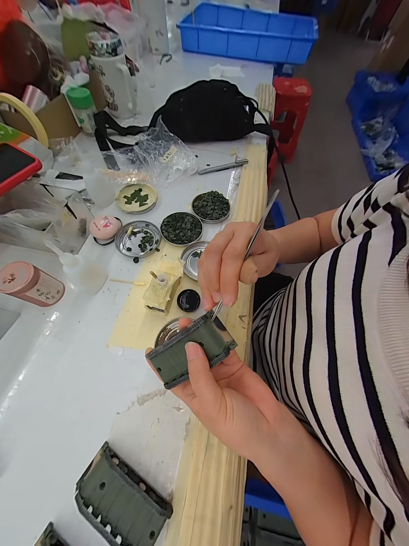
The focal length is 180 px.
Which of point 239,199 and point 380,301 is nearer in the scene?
point 380,301

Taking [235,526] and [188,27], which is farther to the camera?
[188,27]

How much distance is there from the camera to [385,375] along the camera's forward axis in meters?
0.141

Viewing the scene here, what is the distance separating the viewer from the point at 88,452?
208 millimetres

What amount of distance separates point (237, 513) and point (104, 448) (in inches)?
6.30

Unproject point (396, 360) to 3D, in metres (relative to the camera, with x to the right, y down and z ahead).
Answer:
(0.148, 0.067, 0.139)

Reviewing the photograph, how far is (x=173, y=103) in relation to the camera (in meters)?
0.434

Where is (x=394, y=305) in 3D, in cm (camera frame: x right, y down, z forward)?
(16.1, 2.7, 15.4)

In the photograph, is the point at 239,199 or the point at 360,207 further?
the point at 239,199

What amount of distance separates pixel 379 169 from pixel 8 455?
2643mm

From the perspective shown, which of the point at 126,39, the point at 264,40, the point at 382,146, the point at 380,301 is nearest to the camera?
the point at 380,301

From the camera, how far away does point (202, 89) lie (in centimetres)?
42.4

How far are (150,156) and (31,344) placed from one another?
1.342 ft

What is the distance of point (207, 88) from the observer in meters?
0.423

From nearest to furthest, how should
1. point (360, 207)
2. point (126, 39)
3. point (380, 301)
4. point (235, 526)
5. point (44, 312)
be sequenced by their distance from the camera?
point (380, 301) < point (235, 526) < point (360, 207) < point (44, 312) < point (126, 39)

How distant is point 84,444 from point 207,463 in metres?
0.145

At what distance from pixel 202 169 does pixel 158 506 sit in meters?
0.538

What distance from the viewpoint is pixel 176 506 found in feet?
0.630

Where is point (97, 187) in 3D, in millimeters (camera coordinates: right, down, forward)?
(-200, -161, 339)

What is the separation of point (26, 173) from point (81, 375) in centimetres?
32.5

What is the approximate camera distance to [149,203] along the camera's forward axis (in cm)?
37.6

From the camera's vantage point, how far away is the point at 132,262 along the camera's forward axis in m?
0.317

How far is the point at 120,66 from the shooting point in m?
0.429
